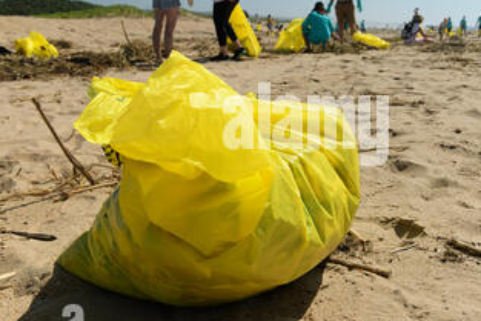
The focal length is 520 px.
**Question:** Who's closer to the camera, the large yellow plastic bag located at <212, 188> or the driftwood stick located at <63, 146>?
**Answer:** The large yellow plastic bag, it seems.

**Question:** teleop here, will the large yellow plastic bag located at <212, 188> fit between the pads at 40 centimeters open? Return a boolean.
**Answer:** false

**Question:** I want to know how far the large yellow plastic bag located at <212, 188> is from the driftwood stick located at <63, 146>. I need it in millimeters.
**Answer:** Roughly 558 millimeters.

